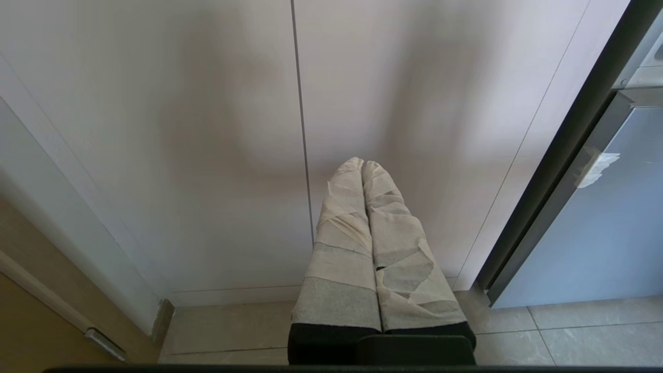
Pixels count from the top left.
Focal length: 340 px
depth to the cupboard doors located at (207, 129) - 627 mm
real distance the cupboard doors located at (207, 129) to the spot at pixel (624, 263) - 1151 mm
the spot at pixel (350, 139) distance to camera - 674 mm
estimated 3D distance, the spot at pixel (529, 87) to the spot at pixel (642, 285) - 892 mm
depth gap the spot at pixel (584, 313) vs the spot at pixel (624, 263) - 171 mm
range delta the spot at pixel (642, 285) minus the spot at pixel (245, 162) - 357 mm
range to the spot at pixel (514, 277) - 959 mm
